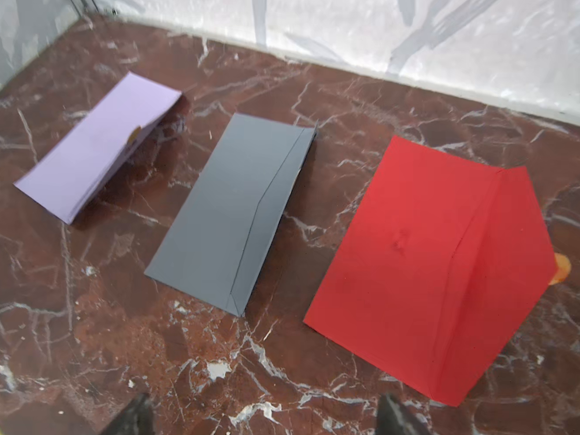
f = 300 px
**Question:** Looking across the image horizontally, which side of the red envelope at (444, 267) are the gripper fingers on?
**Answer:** left

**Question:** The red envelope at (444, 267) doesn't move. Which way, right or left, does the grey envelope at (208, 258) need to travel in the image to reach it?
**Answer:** right

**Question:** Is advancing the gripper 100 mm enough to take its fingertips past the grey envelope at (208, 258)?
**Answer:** no

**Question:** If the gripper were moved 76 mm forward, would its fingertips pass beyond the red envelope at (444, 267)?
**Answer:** no

